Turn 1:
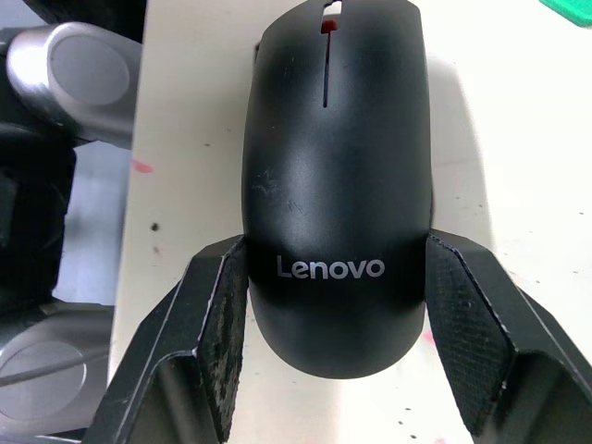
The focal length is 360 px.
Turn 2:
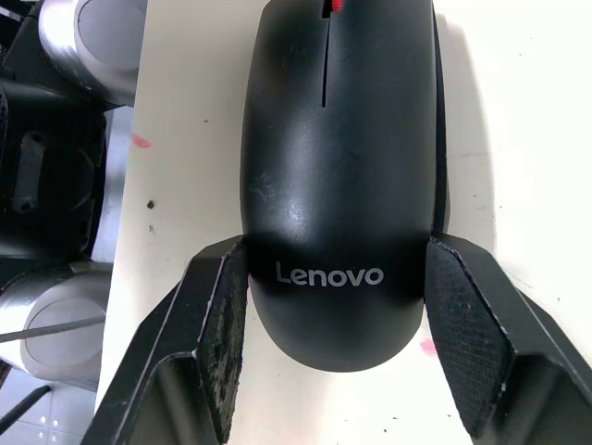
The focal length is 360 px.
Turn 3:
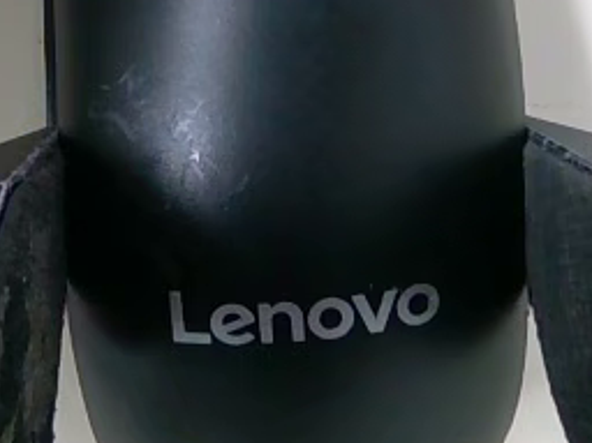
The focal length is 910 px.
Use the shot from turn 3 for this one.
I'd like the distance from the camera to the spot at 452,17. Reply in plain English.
Along the camera's viewing axis, the spot at 452,17 is 0.09 meters out.

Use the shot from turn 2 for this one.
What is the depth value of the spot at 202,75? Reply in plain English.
The camera is separated from the spot at 202,75 by 0.14 meters.

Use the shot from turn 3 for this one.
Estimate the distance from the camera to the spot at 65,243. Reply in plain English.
Measured from the camera, the spot at 65,243 is 0.09 meters away.

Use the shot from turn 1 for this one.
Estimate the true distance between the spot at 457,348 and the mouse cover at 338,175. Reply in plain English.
The straight-line distance between the spot at 457,348 and the mouse cover at 338,175 is 0.05 meters.

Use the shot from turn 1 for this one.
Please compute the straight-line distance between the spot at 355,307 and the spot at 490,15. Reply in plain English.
The Euclidean distance from the spot at 355,307 to the spot at 490,15 measures 0.13 meters.

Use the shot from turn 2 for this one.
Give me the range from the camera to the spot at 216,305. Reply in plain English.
The picture puts the spot at 216,305 at a depth of 0.07 meters.

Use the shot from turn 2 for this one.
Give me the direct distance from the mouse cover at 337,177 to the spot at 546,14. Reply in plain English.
Measured point to point, the mouse cover at 337,177 and the spot at 546,14 are 0.10 meters apart.

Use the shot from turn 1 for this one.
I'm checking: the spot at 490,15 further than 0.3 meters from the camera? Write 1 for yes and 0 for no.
0

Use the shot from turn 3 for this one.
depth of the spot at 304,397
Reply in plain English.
The estimated depth of the spot at 304,397 from the camera is 0.09 meters.

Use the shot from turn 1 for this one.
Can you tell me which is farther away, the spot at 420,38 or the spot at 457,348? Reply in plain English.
Seen from the camera, of the spot at 420,38 and the spot at 457,348 the further one is the spot at 420,38.

